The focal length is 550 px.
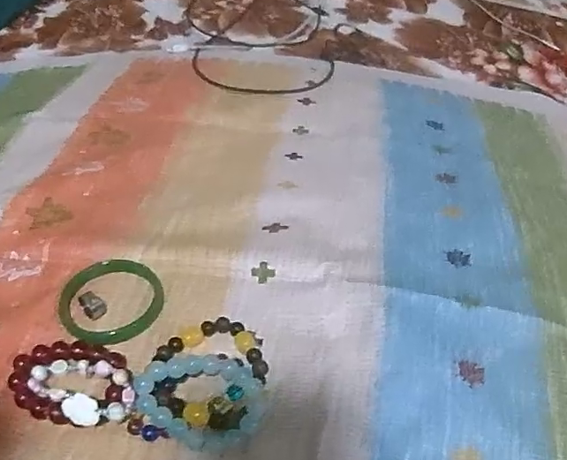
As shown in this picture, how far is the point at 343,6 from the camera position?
0.84 meters

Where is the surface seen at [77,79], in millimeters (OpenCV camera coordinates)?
(-257, -208, 655)

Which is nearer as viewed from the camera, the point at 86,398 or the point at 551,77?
the point at 86,398

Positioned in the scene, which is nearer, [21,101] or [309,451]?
[309,451]

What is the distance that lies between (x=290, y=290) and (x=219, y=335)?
59 millimetres

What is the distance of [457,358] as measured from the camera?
32.2 centimetres

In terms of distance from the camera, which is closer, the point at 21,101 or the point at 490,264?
the point at 490,264

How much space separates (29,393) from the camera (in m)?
0.29

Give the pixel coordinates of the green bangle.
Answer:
(111, 304)

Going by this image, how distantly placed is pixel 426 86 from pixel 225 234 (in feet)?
1.28

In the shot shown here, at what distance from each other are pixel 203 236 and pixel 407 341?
17.1 cm

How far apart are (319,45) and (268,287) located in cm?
49.6

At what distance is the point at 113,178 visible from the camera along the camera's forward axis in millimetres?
470

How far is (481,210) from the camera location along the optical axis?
0.46 metres

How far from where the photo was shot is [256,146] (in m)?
0.52

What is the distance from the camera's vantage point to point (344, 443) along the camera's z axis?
27.5 cm

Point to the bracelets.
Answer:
(143, 380)

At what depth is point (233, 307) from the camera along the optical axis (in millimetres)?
351

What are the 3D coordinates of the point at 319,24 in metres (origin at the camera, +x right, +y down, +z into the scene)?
(0.059, -0.319, 0.795)
